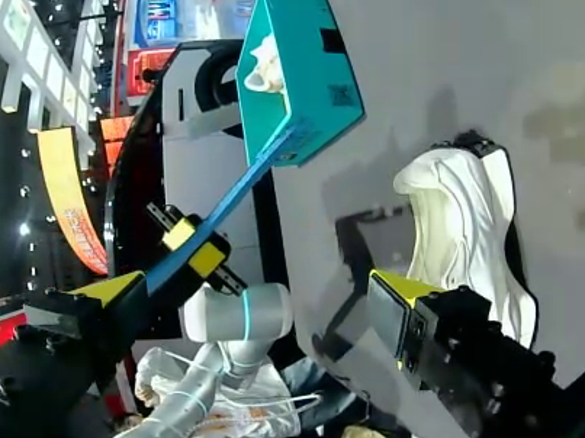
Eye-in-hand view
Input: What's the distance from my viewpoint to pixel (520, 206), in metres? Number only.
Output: 0.263
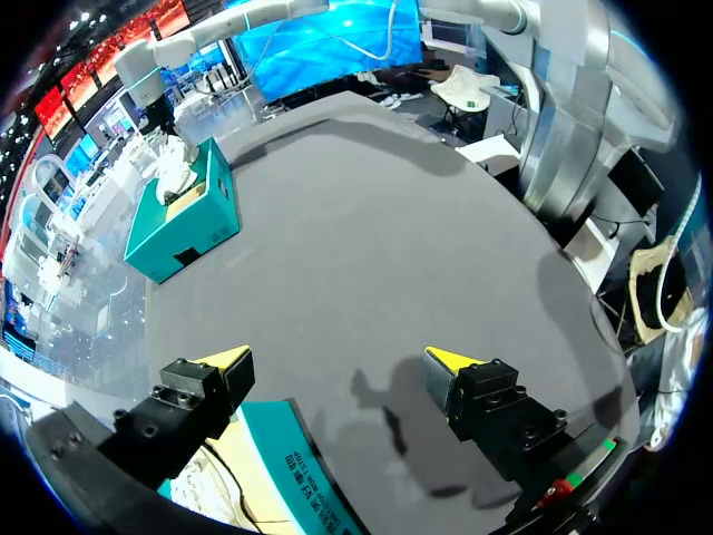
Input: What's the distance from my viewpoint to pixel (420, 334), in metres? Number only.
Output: 0.347
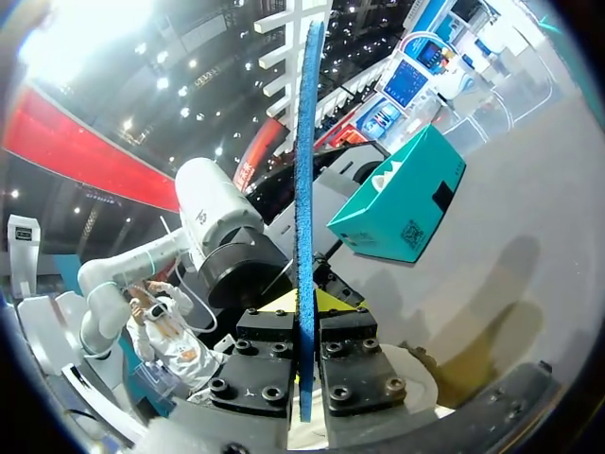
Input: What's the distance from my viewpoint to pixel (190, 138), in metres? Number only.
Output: 5.133
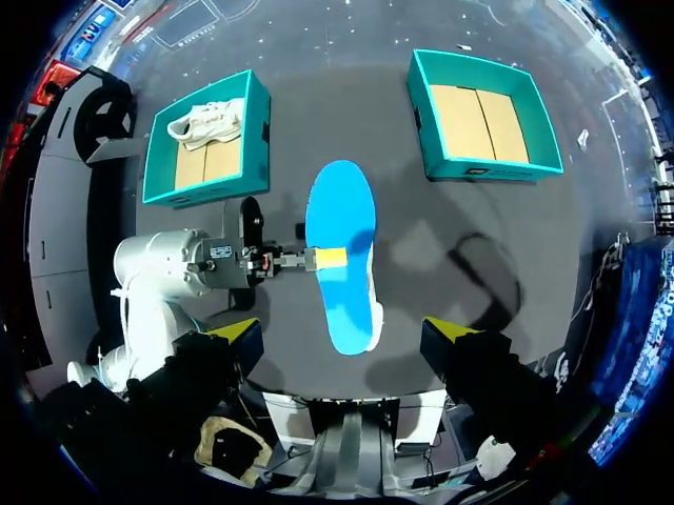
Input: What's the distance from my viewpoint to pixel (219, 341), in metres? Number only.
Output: 0.071
